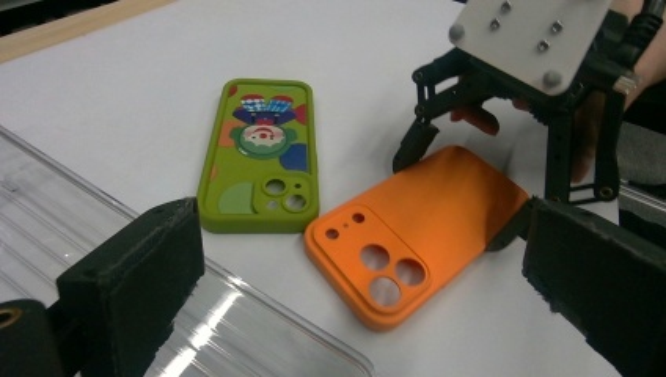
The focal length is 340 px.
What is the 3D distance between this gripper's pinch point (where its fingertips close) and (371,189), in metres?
0.113

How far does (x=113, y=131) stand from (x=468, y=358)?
0.282 metres

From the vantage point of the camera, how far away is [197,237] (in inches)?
3.27

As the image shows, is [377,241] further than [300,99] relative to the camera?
No

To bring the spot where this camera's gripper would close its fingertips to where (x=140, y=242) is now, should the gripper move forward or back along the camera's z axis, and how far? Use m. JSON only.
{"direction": "back", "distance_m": 0.048}

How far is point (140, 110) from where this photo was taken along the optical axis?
0.900 feet

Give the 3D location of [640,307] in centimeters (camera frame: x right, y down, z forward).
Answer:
(5.5, 2.1, 6.1)

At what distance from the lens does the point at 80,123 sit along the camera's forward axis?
25.8 cm

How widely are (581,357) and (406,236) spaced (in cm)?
11.4

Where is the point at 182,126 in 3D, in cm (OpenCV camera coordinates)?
(-11.8, -4.9, 26.8)

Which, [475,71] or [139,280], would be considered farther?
[475,71]

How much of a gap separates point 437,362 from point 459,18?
0.557 ft

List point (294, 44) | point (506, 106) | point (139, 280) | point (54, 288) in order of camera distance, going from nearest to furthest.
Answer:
point (139, 280)
point (54, 288)
point (506, 106)
point (294, 44)

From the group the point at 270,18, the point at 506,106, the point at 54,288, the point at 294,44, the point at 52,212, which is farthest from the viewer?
the point at 270,18

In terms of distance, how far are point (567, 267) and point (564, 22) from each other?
0.113 metres

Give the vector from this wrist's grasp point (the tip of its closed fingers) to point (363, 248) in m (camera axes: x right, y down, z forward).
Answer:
(0.008, 0.027, 0.082)

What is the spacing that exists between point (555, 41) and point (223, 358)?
0.668 ft

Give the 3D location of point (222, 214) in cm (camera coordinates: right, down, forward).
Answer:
(-6.6, 1.5, 20.4)

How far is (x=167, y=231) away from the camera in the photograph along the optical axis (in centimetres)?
7.2

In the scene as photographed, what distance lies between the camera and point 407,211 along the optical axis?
216 mm

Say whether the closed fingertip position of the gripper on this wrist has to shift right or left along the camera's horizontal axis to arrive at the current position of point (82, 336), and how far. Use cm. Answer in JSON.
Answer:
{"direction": "left", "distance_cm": 5.2}

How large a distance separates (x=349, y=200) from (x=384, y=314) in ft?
0.285

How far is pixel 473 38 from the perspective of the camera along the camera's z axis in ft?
0.513

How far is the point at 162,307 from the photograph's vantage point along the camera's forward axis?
71 mm

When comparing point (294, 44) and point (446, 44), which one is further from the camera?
point (446, 44)

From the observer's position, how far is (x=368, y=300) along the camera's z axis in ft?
0.574

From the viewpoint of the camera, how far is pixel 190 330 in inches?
6.67
